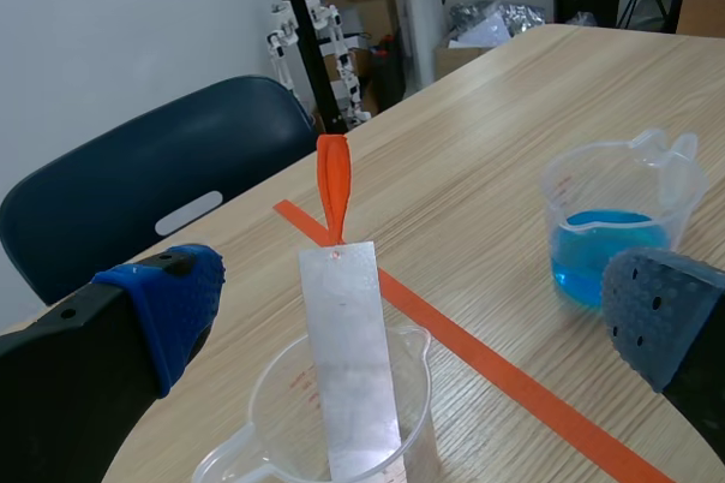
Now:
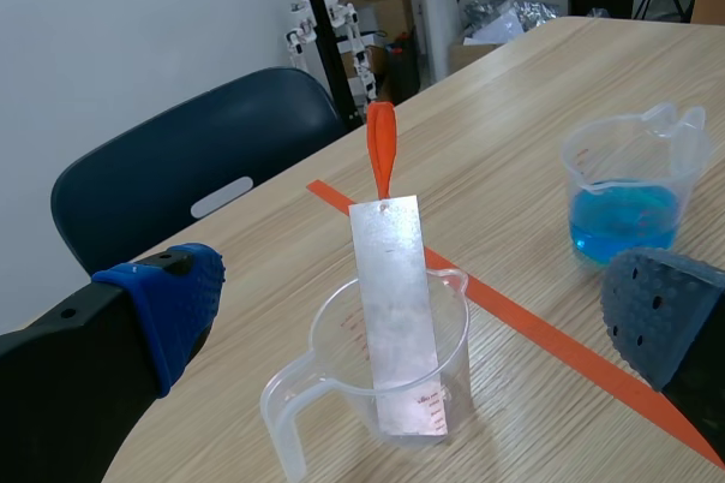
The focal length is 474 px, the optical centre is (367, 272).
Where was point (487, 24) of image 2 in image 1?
[473, 27]
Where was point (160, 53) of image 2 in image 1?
[132, 56]
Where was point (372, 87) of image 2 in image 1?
[356, 90]
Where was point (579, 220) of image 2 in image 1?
[560, 256]
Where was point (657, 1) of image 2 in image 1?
[641, 6]
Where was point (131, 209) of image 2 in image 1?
[88, 228]
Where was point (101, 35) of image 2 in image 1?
[67, 37]
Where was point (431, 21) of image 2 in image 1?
[416, 23]
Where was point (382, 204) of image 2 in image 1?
[335, 251]
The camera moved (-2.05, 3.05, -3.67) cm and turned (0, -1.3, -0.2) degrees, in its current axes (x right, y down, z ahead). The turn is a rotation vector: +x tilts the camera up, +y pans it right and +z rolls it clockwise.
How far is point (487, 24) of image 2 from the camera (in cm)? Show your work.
In image 1: (473, 27)
Lens distortion: small
With the camera's turn undone = (473, 27) rotated by (0, 1.3, 0.2) degrees = (485, 26)
Disparity in x = 485 - 487 = -2 px, too small to triangulate
Estimated depth ~ 217.4 cm
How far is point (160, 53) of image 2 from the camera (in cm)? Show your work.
In image 1: (132, 56)
Lens distortion: small
With the camera's turn undone = (132, 56) rotated by (0, 1.3, 0.2) degrees = (146, 58)
Disparity in x = 146 - 160 = -14 px
Pixels from centre = 146 - 367 = -221 px
Depth = (focal length * move right - pixels from centre * move ahead) / disparity = (474 * (-2.05) - (-221) * (-3.67)) / (-14) = (-971.7 - 811.07) / (-14) = -1782.77 / (-14) = 127.3 cm
